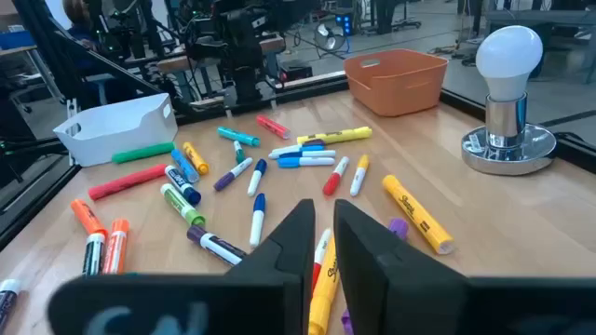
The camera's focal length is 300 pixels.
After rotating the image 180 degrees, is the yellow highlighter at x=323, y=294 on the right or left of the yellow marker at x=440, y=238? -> Right.
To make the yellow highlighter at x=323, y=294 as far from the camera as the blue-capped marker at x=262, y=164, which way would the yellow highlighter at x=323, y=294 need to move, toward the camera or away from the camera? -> Away from the camera.
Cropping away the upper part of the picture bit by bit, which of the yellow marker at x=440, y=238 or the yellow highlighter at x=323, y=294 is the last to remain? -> The yellow highlighter.
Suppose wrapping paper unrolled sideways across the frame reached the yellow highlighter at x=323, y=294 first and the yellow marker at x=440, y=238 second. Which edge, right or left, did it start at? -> Left.
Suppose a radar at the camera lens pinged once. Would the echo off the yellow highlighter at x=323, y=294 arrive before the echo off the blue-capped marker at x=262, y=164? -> Yes.
